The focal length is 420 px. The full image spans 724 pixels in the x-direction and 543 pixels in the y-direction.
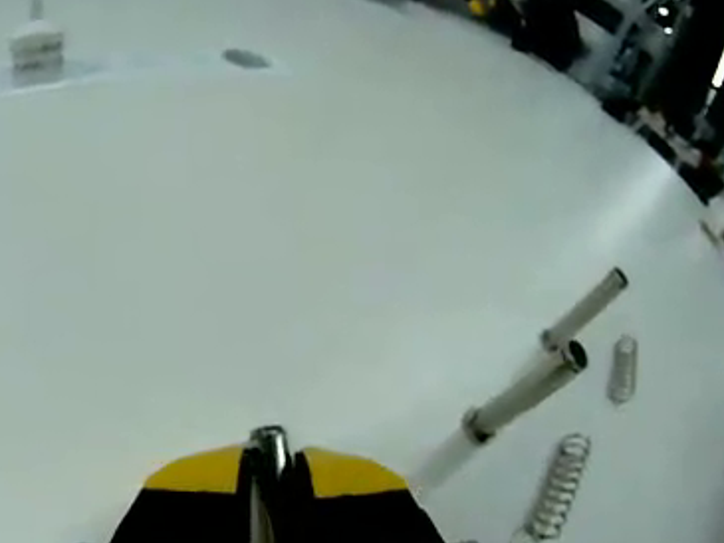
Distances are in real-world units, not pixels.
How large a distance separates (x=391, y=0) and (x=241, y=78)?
716mm

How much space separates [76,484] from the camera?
8.9cm

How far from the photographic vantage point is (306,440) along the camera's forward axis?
13.2 cm

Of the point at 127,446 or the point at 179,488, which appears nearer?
the point at 179,488

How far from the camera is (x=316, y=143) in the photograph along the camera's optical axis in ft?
0.844

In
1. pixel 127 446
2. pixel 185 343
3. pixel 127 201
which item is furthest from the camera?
pixel 127 201

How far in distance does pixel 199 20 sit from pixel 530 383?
42.2 centimetres

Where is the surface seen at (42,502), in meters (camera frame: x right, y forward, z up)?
(-0.085, 0.080, -0.069)

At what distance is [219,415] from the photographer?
125mm

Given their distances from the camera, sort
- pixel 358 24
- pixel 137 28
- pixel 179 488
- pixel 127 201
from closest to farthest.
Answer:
pixel 179 488 → pixel 127 201 → pixel 137 28 → pixel 358 24

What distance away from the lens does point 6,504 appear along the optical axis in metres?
0.073

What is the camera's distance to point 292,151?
0.789ft

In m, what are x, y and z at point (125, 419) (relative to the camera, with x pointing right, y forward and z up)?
(-0.070, 0.109, -0.047)

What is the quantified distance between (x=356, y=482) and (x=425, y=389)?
0.085 meters

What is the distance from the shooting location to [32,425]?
0.303ft

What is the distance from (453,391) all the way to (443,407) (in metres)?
0.010

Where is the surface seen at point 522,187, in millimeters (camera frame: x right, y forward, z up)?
(144, 348, 71)

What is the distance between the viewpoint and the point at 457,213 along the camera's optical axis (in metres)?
0.268

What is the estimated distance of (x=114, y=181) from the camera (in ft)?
0.552

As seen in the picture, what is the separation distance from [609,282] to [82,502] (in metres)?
0.230

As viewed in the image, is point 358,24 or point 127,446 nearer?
point 127,446

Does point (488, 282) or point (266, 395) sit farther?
point (488, 282)

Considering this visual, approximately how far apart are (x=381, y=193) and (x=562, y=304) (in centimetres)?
13.7
